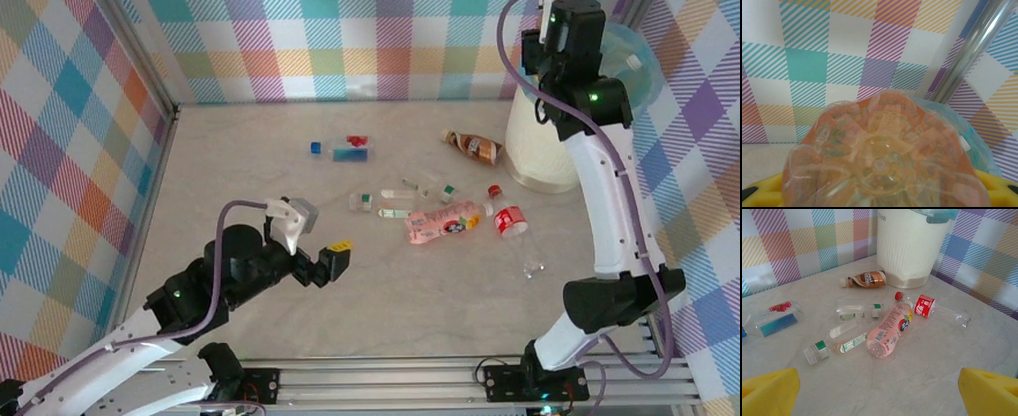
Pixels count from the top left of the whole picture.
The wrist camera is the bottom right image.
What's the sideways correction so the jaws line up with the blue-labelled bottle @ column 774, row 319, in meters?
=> 0.266 meters left
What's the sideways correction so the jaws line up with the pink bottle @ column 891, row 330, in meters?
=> 0.033 meters right
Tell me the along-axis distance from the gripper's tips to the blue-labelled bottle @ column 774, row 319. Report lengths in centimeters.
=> 31.6 centimeters
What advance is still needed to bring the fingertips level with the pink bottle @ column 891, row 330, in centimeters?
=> 28.9 centimeters
